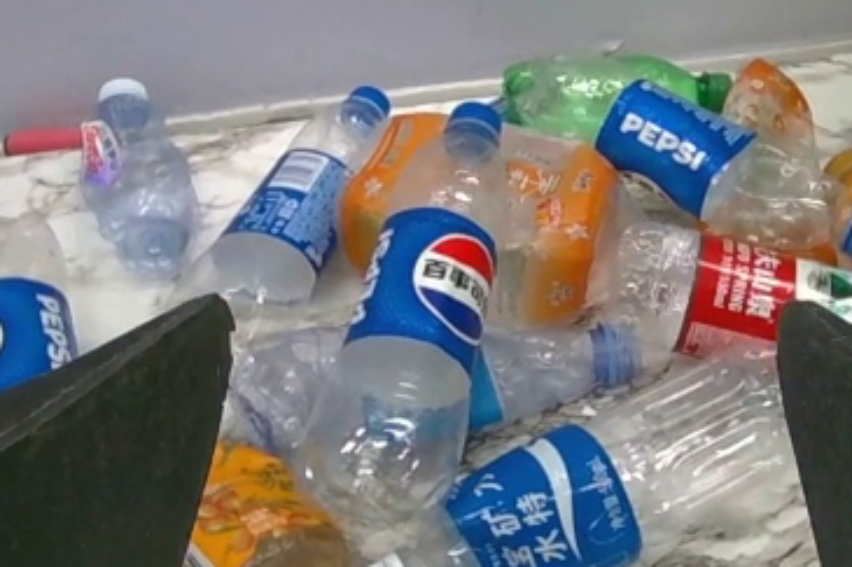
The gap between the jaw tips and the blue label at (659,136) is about 0.389 meters.
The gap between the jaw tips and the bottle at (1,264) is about 0.423 meters.
